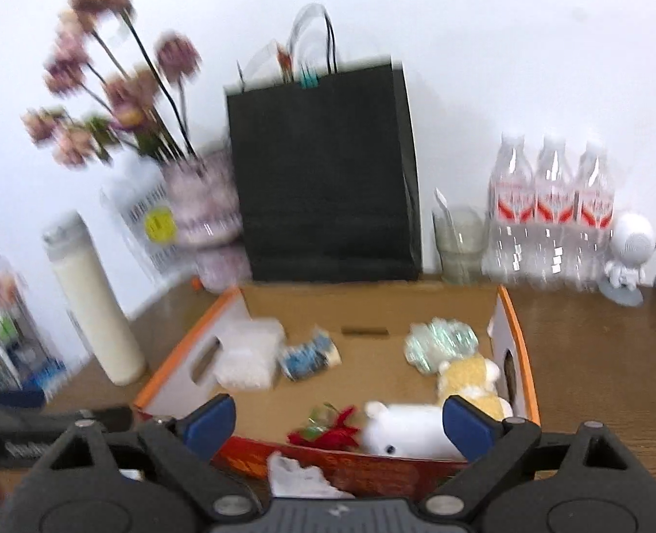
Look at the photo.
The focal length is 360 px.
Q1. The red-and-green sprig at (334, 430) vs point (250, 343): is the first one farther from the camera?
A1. no

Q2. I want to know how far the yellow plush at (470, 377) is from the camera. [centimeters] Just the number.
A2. 27.4

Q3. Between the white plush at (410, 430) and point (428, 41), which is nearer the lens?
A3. white plush at (410, 430)

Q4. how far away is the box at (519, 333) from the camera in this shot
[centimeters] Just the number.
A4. 28.8

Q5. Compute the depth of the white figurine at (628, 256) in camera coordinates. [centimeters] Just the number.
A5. 38.6

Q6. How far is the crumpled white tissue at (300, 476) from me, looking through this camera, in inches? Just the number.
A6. 8.0

